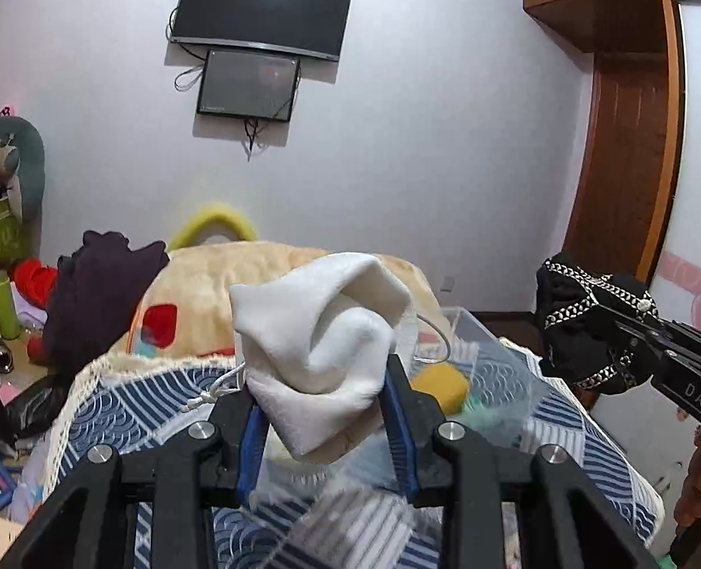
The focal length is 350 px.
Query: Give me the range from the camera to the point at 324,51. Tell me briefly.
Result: 123.4 cm, roughly.
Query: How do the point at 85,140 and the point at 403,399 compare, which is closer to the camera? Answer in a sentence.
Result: The nearer one is the point at 403,399.
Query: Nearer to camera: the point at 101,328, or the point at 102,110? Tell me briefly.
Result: The point at 101,328, by the look of it.
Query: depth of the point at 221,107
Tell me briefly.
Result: 120.3 cm from the camera.
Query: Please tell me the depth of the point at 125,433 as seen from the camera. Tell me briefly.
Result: Approximately 23.8 cm.
